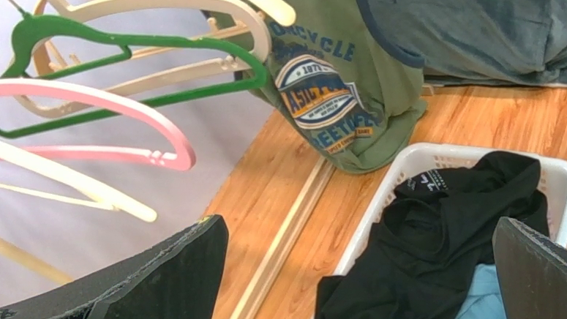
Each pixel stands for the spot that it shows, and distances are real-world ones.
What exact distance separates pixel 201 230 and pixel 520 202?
492 mm

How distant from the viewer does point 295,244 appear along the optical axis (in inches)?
33.01

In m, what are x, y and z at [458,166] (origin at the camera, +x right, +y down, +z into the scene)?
(0.250, 0.010, 0.649)

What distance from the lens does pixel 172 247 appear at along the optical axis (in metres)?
0.117

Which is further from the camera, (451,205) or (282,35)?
(282,35)

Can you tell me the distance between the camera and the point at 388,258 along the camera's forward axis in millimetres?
574

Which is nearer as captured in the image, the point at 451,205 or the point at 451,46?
the point at 451,205

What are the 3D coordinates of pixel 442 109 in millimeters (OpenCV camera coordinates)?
(299, -94, 859)

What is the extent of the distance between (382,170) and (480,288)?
373 millimetres

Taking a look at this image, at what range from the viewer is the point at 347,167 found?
2.801 ft

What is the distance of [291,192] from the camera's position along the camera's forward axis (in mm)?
930

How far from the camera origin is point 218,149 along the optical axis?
1035 mm

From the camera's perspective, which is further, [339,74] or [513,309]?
[339,74]

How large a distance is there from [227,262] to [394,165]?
1.246ft

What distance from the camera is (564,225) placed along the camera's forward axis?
1.645 feet

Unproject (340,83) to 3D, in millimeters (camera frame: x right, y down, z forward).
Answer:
(93, -121, 761)

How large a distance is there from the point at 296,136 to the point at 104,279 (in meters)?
0.937

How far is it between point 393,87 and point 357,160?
0.140 m

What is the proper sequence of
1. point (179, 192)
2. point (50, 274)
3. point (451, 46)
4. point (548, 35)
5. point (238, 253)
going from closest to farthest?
1. point (50, 274)
2. point (548, 35)
3. point (451, 46)
4. point (238, 253)
5. point (179, 192)

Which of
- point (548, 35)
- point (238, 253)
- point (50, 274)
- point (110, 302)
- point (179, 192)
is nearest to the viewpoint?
point (110, 302)

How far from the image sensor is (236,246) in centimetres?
91.3

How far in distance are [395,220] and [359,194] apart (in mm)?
237

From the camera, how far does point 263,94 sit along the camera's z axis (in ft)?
2.598
